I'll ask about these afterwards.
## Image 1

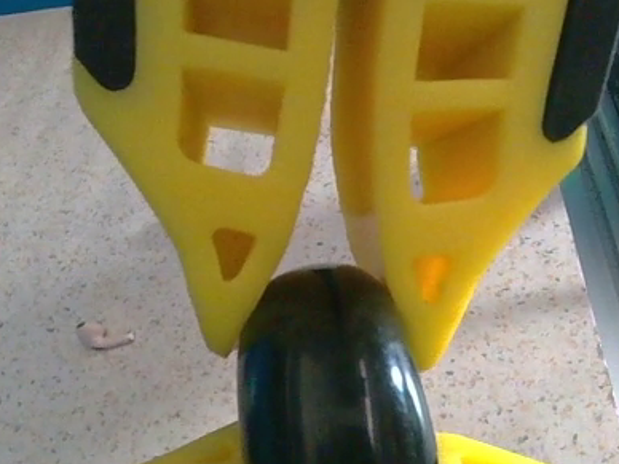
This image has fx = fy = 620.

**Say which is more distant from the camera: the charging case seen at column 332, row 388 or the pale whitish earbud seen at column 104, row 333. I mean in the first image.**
The pale whitish earbud

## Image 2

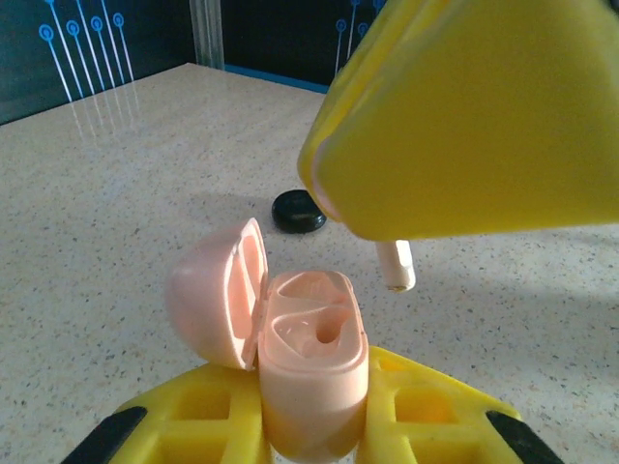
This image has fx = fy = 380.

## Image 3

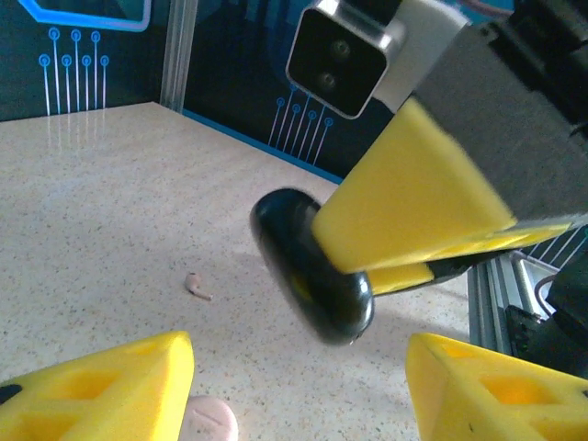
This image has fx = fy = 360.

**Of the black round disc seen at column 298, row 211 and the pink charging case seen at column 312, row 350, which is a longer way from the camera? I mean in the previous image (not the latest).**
The black round disc

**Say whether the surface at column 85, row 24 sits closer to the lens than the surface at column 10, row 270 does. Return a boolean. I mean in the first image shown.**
True

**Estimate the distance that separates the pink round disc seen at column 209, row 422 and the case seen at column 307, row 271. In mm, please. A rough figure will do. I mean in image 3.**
199 millimeters

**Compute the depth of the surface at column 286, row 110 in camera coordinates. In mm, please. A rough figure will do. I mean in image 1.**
65 millimeters

